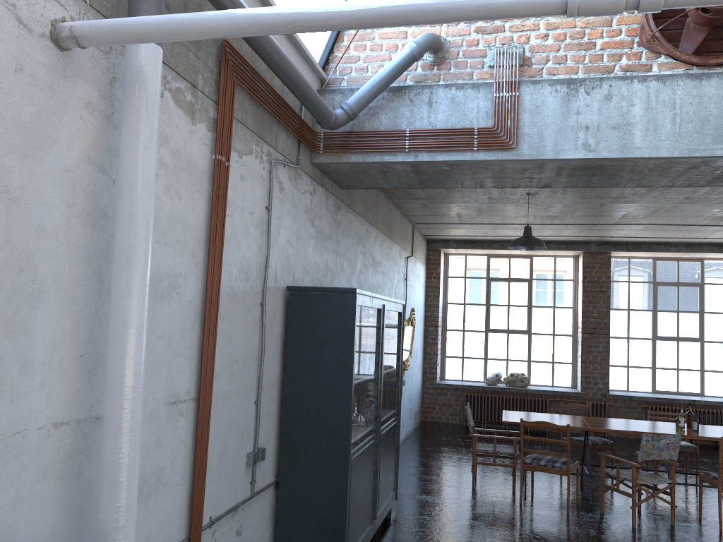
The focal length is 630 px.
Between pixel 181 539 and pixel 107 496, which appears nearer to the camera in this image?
pixel 107 496

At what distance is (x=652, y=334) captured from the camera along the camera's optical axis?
1318 cm

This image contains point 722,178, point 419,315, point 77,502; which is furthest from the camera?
point 419,315

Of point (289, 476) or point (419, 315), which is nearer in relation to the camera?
point (289, 476)

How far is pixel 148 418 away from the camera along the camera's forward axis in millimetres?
3118

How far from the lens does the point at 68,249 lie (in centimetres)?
252

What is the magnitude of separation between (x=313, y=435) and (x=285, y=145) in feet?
7.39

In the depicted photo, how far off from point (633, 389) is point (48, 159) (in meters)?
13.2

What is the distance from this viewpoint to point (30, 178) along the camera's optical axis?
7.58 ft

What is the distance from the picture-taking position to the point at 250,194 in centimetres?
427

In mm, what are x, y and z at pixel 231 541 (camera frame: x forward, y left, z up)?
(4117, 852, -1781)

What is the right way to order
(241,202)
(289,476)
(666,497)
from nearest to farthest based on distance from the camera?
1. (241,202)
2. (289,476)
3. (666,497)

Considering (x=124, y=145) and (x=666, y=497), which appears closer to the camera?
(x=124, y=145)

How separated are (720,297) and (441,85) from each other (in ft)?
34.2

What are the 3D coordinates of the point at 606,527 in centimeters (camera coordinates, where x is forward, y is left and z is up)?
(658, -258, -270)

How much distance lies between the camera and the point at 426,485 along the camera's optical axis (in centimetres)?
797

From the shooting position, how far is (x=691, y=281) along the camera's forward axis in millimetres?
13130

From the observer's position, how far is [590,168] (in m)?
5.32

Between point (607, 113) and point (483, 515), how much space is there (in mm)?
4362

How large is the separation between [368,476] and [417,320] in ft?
23.4

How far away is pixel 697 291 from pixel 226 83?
40.2 ft

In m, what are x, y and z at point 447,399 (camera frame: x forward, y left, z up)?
(13.27, -1.83, -2.72)

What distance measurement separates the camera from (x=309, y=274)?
559 cm
